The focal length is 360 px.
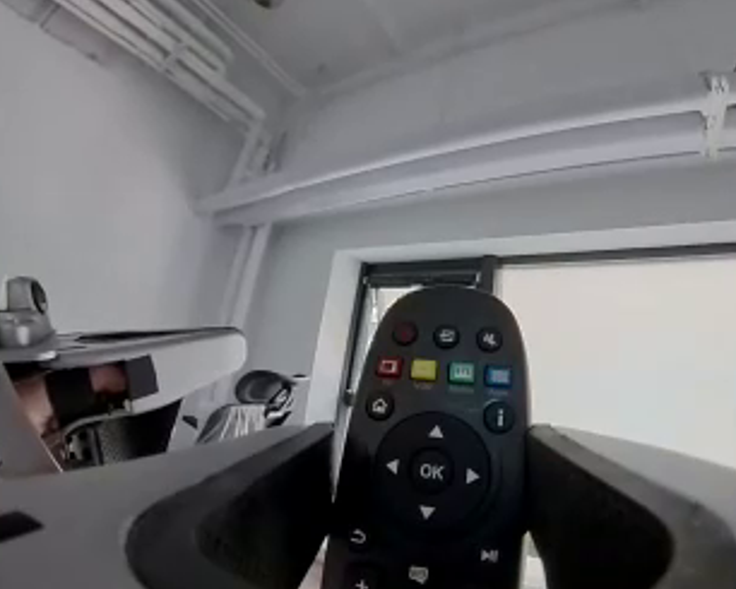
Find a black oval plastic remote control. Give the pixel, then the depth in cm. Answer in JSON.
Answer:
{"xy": [426, 532], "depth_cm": 10.1}

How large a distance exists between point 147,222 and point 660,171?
3.074 m

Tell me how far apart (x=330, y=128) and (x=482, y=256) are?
1506 millimetres

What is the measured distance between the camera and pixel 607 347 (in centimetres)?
147.8

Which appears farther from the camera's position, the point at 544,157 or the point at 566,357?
the point at 566,357

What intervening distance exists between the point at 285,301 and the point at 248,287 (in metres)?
0.280

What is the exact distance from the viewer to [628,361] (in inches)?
55.06

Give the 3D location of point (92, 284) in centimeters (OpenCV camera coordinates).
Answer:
(-184.2, -2.6, 220.4)

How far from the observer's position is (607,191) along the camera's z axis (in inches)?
52.04

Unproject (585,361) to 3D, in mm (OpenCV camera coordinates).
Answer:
(1019, 344, 1530)

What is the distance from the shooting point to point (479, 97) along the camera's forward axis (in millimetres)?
1763

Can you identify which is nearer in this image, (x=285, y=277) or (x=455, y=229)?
(x=455, y=229)

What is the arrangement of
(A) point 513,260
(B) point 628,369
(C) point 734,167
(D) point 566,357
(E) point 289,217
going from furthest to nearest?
(E) point 289,217 → (A) point 513,260 → (D) point 566,357 → (B) point 628,369 → (C) point 734,167

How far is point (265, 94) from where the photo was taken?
2753mm

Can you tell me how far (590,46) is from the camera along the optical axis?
4.540 feet

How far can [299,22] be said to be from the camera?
2.211 m

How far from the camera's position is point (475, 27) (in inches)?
74.55

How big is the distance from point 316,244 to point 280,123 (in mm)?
1225
